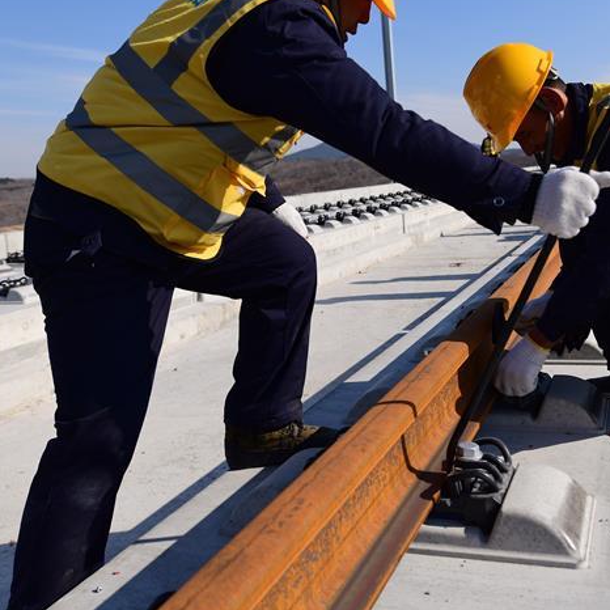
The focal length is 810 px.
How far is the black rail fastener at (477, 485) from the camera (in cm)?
225.0
